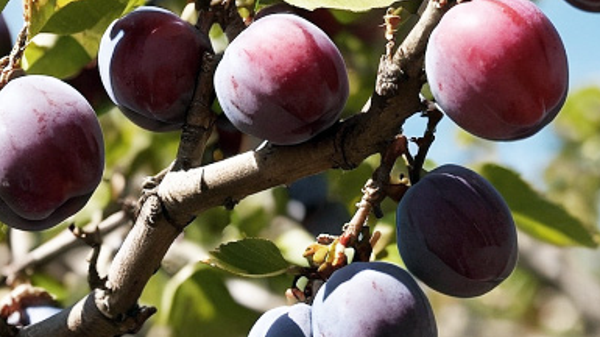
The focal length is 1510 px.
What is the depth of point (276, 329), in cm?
50.6
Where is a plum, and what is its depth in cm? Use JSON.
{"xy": [35, 153], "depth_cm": 46.4}
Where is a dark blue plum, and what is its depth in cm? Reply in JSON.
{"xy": [374, 331], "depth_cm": 47.0}
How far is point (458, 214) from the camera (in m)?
0.487
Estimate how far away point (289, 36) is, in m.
0.465
